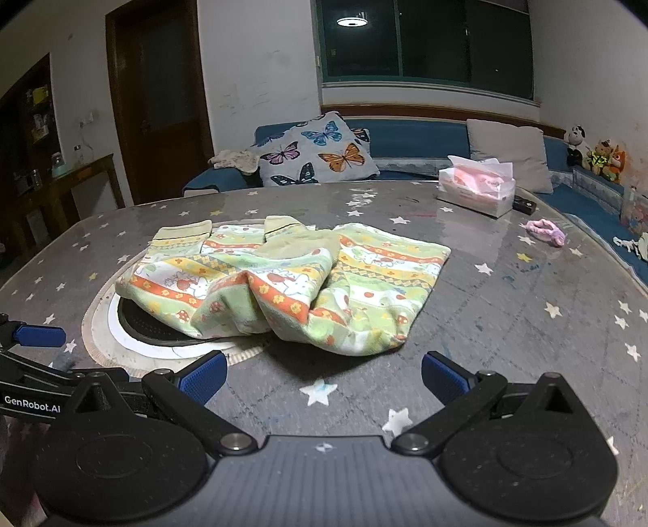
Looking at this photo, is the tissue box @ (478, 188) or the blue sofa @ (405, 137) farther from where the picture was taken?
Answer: blue sofa
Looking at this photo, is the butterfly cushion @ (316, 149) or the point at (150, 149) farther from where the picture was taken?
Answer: point at (150, 149)
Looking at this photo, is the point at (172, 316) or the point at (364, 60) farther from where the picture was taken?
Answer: point at (364, 60)
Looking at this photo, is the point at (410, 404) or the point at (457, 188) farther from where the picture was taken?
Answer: point at (457, 188)
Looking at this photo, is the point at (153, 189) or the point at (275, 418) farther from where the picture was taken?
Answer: point at (153, 189)
